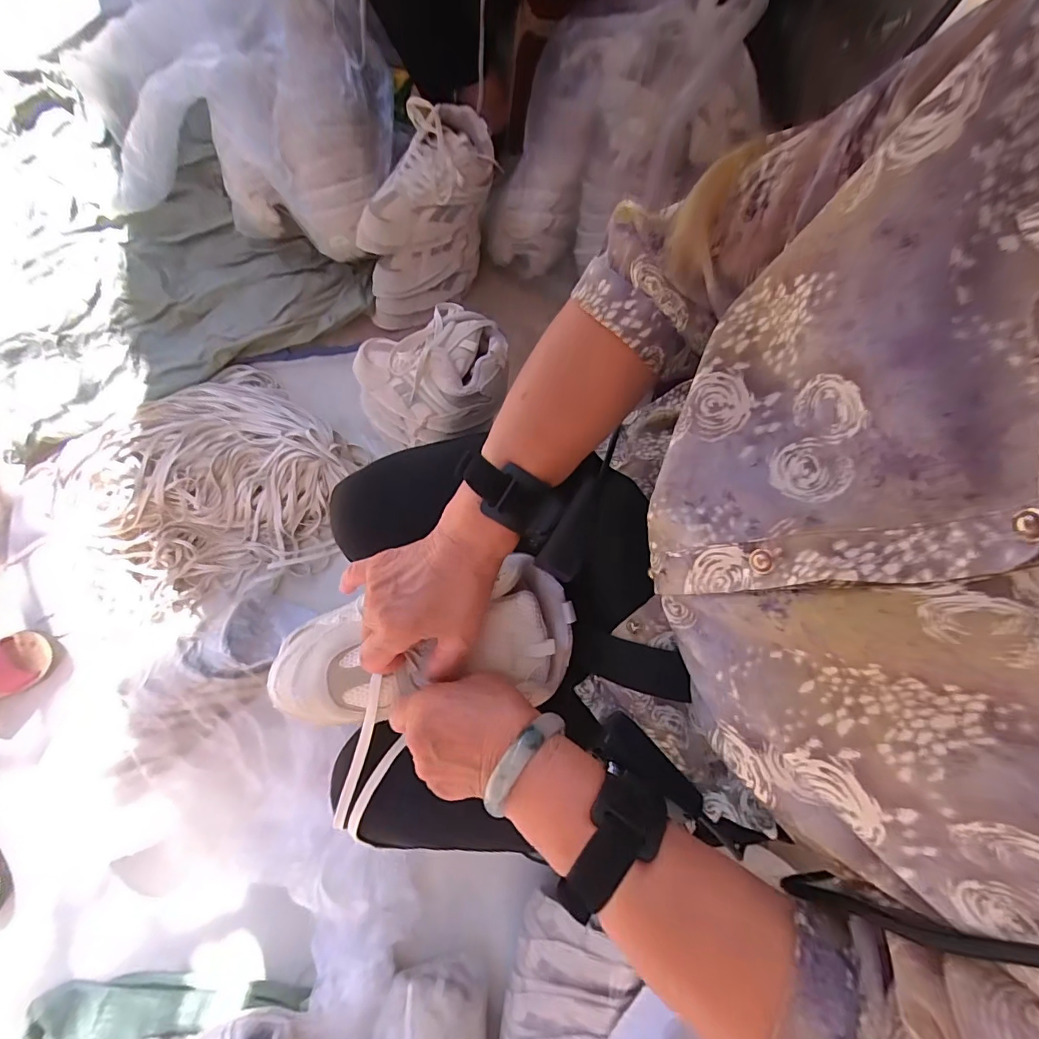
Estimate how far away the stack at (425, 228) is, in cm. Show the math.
Endpoints: (446, 103), (400, 331)
Actual size: about 39.0 cm
Apparent size = sqrt((446 - 400)^2 + (331 - 103)^2) = 233 px
Focal length: about 480 px
Distance from the camera = focal length * actual size / apparent size = 480 * 39.0 / 233 = 80.3 cm
